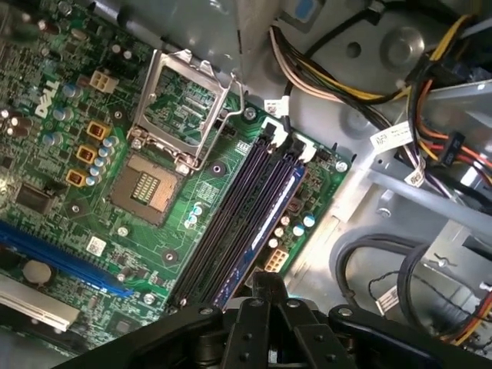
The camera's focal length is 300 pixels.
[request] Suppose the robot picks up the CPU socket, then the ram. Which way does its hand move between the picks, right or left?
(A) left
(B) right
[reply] (B)
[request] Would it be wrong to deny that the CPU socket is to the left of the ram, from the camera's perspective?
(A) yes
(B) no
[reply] (A)
